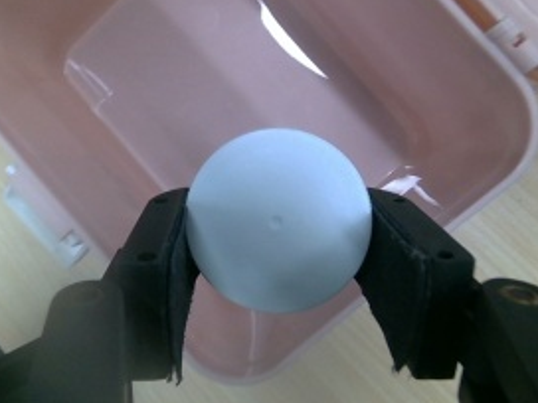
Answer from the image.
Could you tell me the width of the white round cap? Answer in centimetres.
3.7 centimeters or so.
